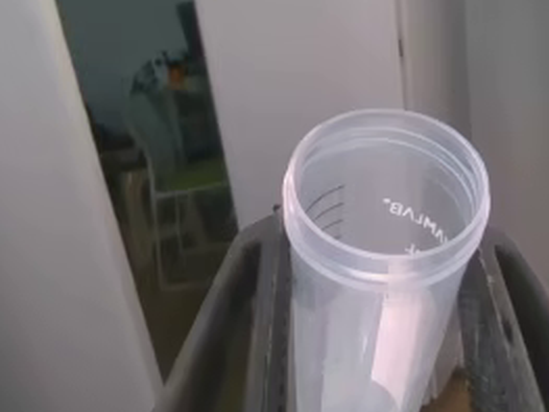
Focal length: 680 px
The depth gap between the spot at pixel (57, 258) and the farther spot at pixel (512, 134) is 0.85 m.
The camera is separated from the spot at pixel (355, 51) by 1.31 m.
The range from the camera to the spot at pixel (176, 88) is 3.27 m.
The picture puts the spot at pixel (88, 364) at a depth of 1.04 m.
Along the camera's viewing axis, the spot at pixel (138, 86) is 3.24 m out.
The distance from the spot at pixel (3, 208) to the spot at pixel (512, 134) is 1.35 m.
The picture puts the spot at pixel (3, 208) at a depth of 0.95 m.
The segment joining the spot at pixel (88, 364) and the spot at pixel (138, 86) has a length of 2.37 m.
